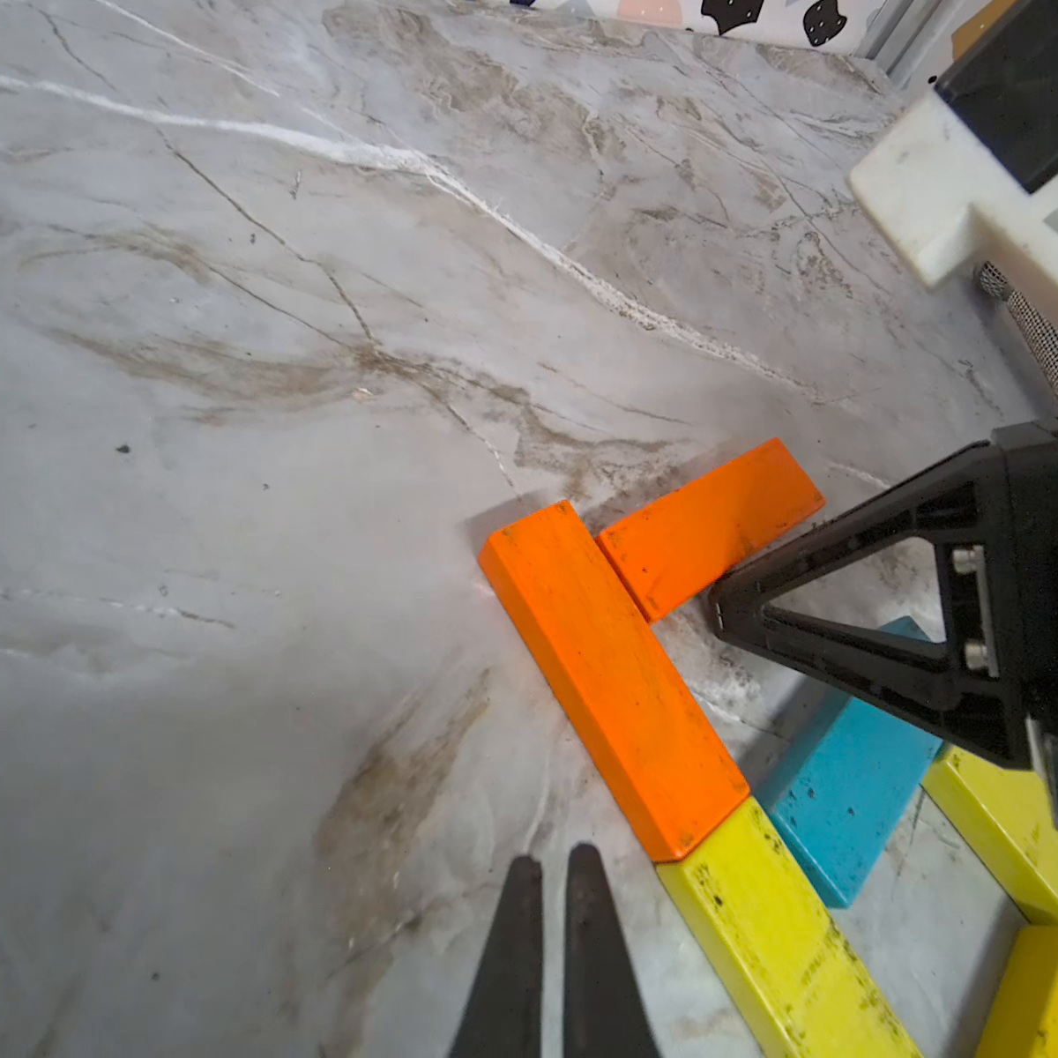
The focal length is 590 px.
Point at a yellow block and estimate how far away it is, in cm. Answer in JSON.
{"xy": [778, 944], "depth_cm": 14.0}
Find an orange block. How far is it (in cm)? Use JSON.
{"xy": [704, 527], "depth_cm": 18.6}
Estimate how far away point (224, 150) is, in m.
0.206
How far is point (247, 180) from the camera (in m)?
0.203
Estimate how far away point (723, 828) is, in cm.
14.8
